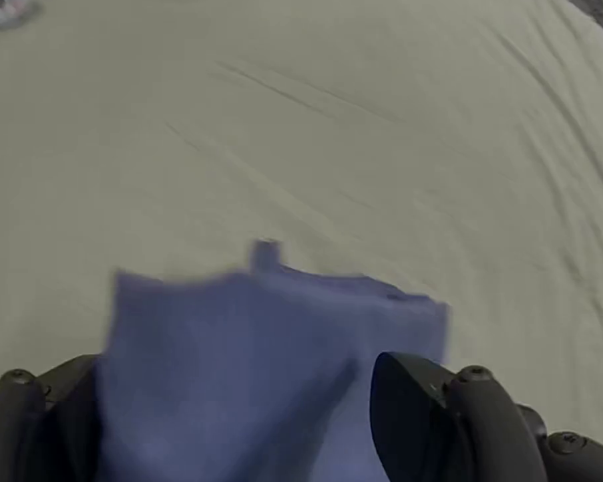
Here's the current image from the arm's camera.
### dist pixel (459, 137) to pixel (410, 50), in inches? Number only.
4.9

### Could you estimate how far pixel (410, 50) is from the camera, in inches? Number only.
15.5

### Tell me the distance from the viewpoint to pixel (154, 89). Give it in inches. Number only.
11.2

### Pixel (508, 100) — depth, in inches? Number only.
16.4

### What distance is pixel (359, 56) from the camera at, in inches? Number only.
14.4

### Where along the depth axis is pixel (459, 137), counting from the camera, in inches? Number only.
14.1

### Let me know the depth of pixel (542, 290). Give it in inches. Number only.
12.6

### Where along the depth axis is pixel (493, 301), counting from the camera, in inches? Number only.
11.8

